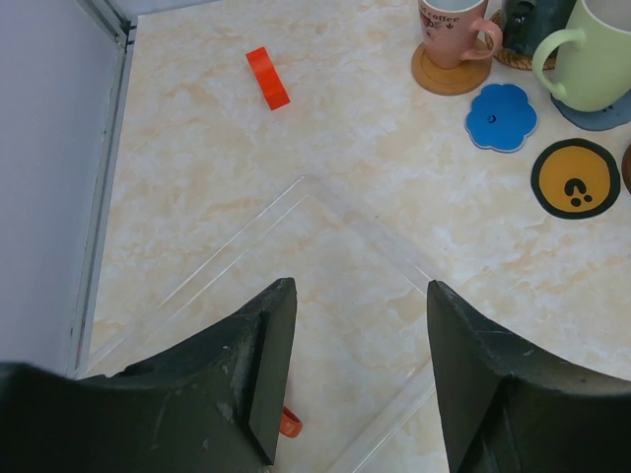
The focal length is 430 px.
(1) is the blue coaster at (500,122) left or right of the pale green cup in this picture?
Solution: Left
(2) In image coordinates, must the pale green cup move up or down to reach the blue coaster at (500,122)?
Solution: Down
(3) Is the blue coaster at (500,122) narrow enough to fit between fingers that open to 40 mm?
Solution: No
